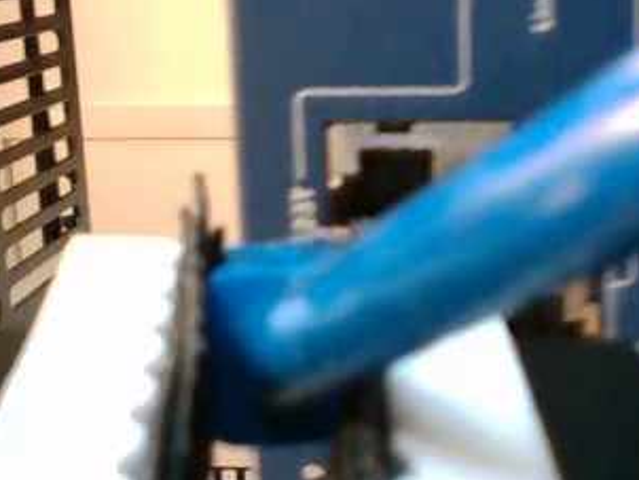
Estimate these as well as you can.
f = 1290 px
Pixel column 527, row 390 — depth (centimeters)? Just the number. 9
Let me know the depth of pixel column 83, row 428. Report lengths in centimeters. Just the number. 8
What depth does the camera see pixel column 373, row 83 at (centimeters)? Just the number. 12
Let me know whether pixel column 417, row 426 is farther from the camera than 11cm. No
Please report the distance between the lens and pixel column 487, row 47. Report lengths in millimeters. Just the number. 122
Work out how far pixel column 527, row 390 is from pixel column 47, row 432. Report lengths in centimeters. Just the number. 3
